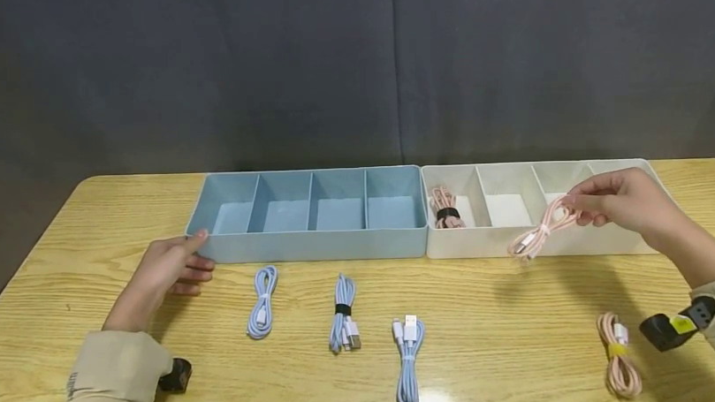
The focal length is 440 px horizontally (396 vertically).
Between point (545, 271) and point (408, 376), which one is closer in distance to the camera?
point (408, 376)

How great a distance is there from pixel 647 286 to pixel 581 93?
267mm

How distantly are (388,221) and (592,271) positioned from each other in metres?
0.25

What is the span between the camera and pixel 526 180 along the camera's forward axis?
59.2 cm

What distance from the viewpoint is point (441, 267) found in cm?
54.8

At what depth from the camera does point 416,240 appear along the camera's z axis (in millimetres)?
541

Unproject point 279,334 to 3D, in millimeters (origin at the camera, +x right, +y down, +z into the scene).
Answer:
(-86, 162, 500)

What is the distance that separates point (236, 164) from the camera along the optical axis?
2.189 feet

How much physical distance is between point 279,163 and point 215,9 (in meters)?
0.25

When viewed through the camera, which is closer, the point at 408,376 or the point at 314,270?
the point at 408,376

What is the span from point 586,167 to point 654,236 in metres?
0.20

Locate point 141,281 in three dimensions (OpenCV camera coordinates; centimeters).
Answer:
(-21.4, 8.7, 44.5)

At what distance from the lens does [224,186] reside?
615 mm

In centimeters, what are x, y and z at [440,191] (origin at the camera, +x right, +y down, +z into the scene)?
(10.8, -1.4, 58.2)

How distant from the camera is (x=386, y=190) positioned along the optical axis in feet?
2.04

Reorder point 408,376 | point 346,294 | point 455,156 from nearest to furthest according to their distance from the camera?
point 408,376 → point 346,294 → point 455,156

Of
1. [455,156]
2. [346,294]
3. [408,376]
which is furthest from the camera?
[455,156]

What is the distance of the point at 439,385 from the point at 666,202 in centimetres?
28.4

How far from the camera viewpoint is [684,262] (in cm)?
37.0

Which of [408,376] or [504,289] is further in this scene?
[504,289]

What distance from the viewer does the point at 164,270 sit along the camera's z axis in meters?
0.46

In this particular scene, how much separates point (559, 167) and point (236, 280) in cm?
43.9

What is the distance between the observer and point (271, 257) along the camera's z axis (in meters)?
0.56
